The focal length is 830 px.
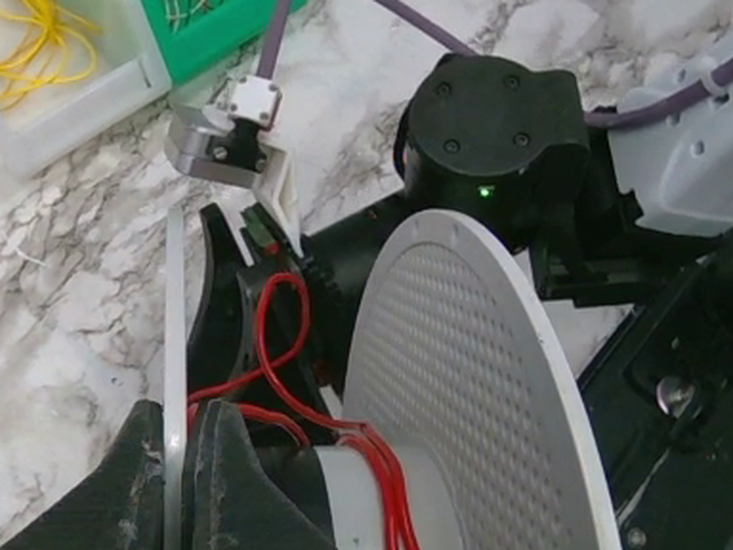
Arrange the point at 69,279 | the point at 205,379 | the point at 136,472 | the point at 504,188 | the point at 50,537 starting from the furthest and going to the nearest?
the point at 69,279, the point at 205,379, the point at 504,188, the point at 136,472, the point at 50,537

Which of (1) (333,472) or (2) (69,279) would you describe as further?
(2) (69,279)

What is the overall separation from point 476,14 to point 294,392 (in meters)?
0.393

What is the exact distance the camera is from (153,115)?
1.801ft

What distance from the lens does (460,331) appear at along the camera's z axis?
0.580 ft

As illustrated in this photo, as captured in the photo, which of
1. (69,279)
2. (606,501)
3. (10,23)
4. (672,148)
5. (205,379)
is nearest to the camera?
(606,501)

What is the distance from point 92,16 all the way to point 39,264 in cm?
16.6

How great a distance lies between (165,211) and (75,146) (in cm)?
7.0

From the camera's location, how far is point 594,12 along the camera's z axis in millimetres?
689

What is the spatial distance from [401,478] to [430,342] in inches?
1.22

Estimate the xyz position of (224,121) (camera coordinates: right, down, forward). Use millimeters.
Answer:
(-62, -66, 352)

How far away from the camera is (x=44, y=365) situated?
0.466m

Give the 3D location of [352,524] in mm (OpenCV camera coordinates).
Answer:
(-3, 53, 174)

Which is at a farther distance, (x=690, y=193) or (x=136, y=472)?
(x=690, y=193)

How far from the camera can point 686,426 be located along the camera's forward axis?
55.8 centimetres

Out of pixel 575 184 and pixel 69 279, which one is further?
pixel 69 279

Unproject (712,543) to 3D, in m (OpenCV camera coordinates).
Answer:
(0.210, 0.166, 0.539)

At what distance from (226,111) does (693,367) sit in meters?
0.370

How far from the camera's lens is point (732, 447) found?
56.6 cm

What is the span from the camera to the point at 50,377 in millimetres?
464

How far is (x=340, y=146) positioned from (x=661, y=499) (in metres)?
0.306

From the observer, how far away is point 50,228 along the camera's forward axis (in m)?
0.499

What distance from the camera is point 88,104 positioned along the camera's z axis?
1.619 feet
